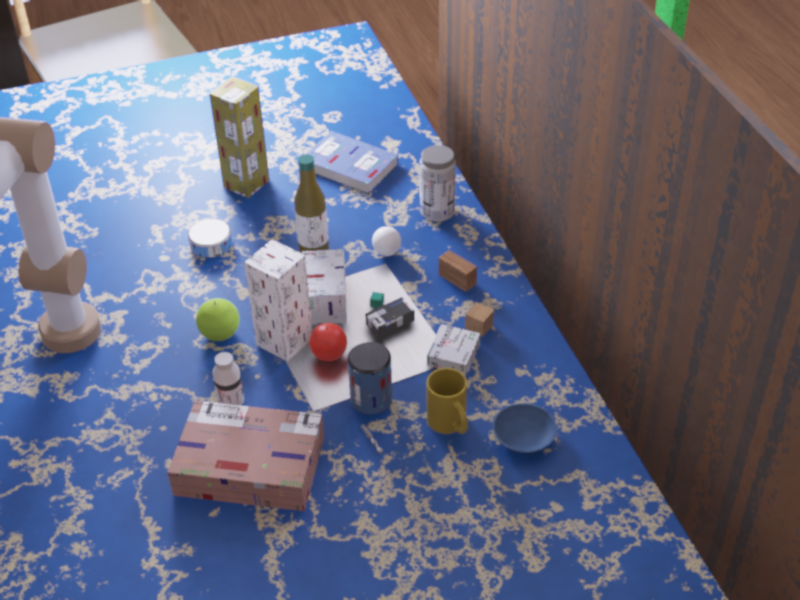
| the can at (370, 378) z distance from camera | 198 centimeters |
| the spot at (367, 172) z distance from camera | 250 centimeters |
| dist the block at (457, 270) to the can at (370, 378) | 37 centimeters |
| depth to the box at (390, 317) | 217 centimeters |
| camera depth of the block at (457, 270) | 225 centimeters |
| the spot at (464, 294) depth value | 226 centimeters |
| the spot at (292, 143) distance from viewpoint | 263 centimeters |
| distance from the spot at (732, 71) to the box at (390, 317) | 249 centimeters |
